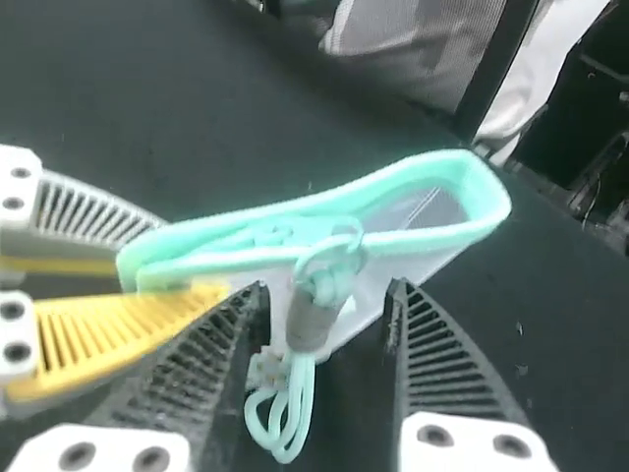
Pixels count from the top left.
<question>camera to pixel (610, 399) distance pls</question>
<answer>Around 34.0 cm.</answer>
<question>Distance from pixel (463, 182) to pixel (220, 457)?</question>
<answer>Around 14.0 cm.</answer>
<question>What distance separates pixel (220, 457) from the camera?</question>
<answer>Around 8.9 cm.</answer>
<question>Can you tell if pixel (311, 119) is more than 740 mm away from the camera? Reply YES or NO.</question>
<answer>NO.</answer>
